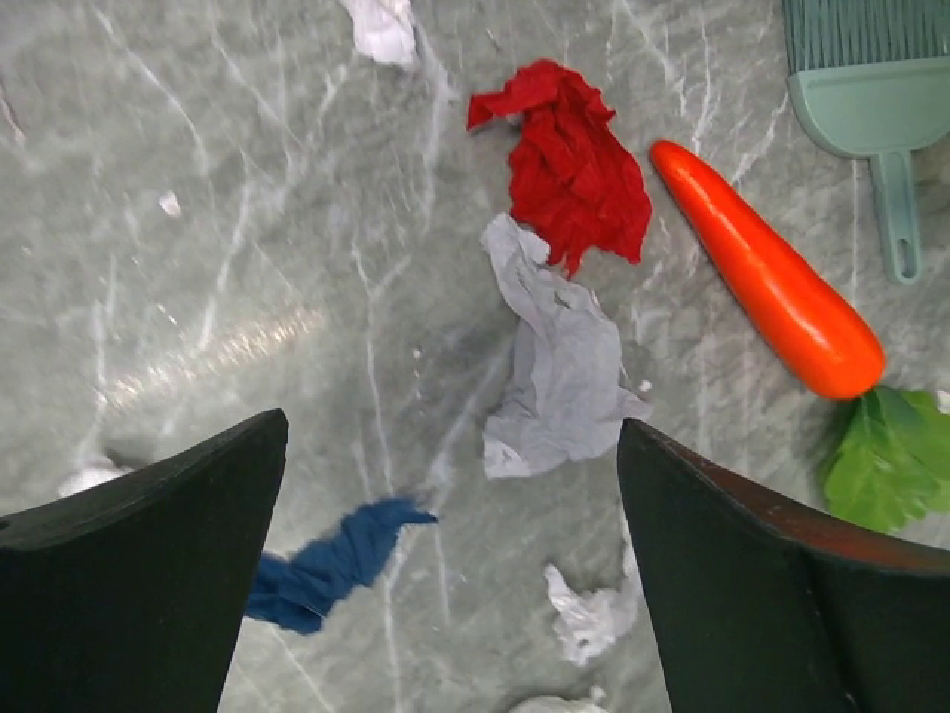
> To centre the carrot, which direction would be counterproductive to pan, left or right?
left
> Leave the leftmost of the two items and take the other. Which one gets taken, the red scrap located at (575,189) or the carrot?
the carrot
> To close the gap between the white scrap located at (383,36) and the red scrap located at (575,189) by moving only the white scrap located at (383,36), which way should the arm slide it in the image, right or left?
right
